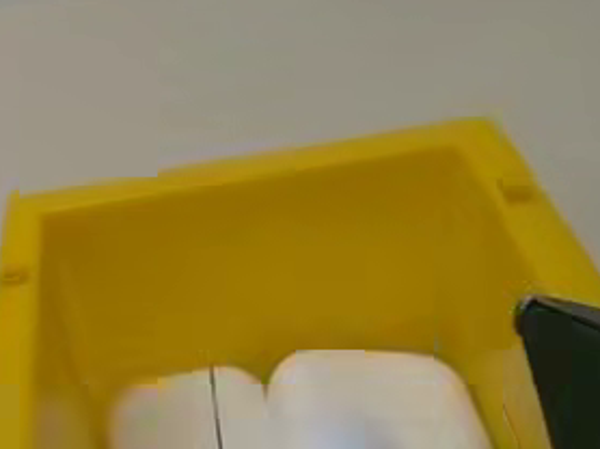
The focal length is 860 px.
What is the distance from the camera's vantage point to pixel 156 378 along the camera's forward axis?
0.732 ft

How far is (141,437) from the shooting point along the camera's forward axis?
8.18 inches

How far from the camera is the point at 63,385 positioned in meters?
0.187

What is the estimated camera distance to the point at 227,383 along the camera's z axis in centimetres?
21.8

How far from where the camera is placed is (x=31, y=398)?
158 millimetres

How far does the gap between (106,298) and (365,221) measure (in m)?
0.067

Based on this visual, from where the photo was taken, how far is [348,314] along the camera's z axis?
0.735 ft

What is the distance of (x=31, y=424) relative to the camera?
0.502 ft

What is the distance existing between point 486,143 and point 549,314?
0.108 m

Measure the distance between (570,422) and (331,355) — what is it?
0.409 ft

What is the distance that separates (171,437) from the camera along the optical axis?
0.674 ft

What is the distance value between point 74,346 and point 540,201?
112 mm

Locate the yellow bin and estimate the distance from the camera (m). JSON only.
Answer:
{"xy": [33, 413], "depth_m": 0.157}

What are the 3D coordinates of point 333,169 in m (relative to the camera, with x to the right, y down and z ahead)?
(0.007, -0.013, 0.208)

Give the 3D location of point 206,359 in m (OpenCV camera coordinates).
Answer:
(-0.025, 0.036, 0.225)
